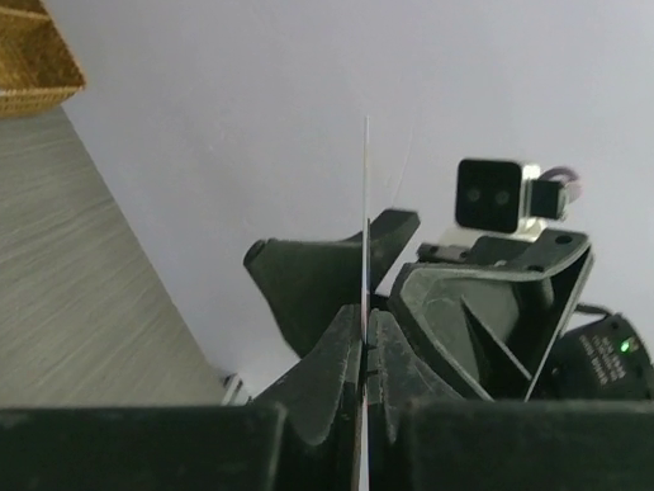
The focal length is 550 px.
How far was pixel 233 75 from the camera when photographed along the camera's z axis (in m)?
0.67

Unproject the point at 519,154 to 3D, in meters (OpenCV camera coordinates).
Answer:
(0.240, -0.114, 0.666)

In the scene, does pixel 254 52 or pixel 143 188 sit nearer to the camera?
pixel 254 52

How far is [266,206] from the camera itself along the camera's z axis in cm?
71.8

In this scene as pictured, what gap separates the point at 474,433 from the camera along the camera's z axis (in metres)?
0.03

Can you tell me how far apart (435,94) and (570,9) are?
0.18 metres

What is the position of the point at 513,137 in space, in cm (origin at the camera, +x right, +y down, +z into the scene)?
(23.2, -13.3, 66.0)

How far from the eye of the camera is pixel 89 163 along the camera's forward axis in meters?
0.69

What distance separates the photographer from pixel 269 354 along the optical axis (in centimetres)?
79.0

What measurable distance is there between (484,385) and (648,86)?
22.93 inches

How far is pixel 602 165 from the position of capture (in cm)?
65.9

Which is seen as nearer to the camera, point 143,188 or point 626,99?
point 626,99

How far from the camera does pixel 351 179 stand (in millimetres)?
697

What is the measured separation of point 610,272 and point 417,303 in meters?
0.63

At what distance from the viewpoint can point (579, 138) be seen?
0.65 metres

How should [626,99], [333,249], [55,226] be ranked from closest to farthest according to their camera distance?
[333,249] → [55,226] → [626,99]

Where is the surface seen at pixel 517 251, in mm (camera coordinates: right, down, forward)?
(95, 3, 264)

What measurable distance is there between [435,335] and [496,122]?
53.3 cm

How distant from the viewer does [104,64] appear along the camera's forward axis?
0.68 metres

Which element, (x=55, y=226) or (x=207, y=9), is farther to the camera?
(x=207, y=9)

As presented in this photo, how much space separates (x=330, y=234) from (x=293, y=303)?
48.2 centimetres

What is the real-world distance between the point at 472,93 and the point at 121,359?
0.50 m

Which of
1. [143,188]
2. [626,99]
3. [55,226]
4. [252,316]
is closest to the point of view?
[55,226]
